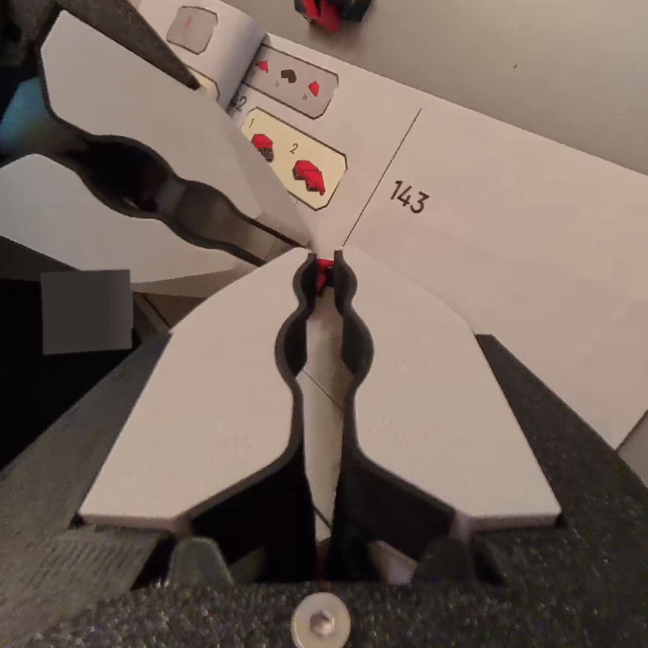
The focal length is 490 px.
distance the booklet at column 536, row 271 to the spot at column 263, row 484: 9 centimeters
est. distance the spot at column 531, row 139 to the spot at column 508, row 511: 10 centimeters
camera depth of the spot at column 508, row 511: 7 centimeters
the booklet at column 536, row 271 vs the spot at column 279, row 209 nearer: the booklet at column 536, row 271
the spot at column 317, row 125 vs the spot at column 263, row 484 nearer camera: the spot at column 263, row 484
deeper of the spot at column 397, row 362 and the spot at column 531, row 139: the spot at column 531, row 139
